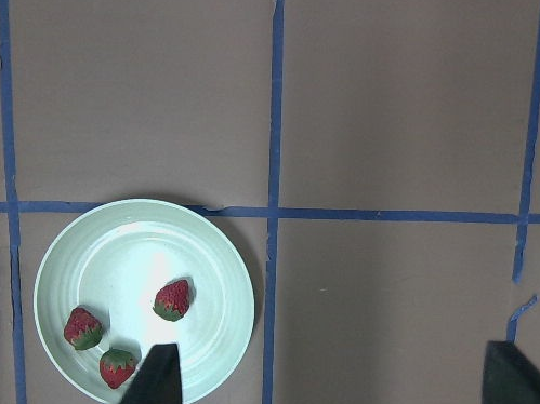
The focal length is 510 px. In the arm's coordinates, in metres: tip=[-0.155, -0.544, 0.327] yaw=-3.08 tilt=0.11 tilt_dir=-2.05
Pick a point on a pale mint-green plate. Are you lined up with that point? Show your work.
Pale mint-green plate: at (108, 263)
Where the gripper would land: (295, 238)
Error right in the image ≈ -0.170 m
Error up in the image ≈ -0.019 m
Image right, in the arm's axes = (cos(yaw), sin(yaw)) = (cos(-3.08), sin(-3.08)) = (-0.998, -0.062)
Image up, in the arm's axes = (-sin(yaw), cos(yaw)) = (0.062, -0.998)
Move = error right · image right + error up · image up = -0.170 · (-0.998, -0.062) + (-0.019) · (0.062, -0.998) = (0.168, 0.030) m
New position = tip + move = (-0.155, -0.544) + (0.168, 0.030) = (0.013, -0.514) m
Length of the move = √(0.168² + 0.030²) = 0.171 m
Lined up (within 0.02 m)? 0.171 ≥ 0.02, so no
